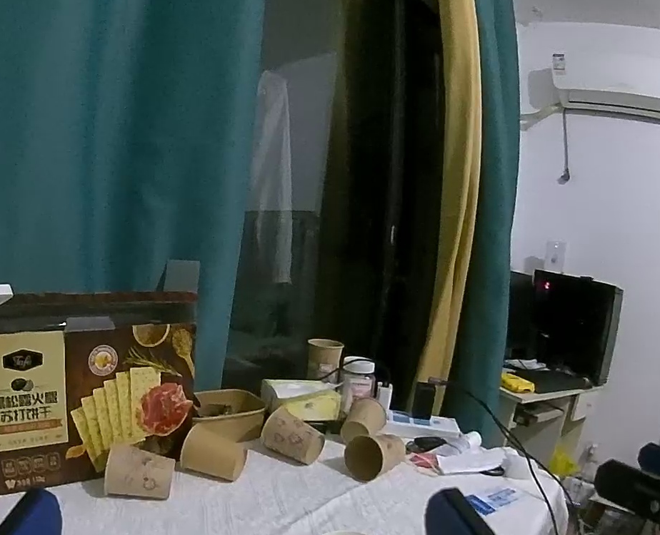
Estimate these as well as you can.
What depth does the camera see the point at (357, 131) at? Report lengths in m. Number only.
1.522
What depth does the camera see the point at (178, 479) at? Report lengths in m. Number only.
0.531
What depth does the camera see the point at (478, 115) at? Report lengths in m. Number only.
1.281
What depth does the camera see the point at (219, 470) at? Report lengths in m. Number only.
0.546
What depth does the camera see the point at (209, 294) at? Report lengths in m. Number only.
0.709
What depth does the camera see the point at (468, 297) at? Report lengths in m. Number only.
1.320
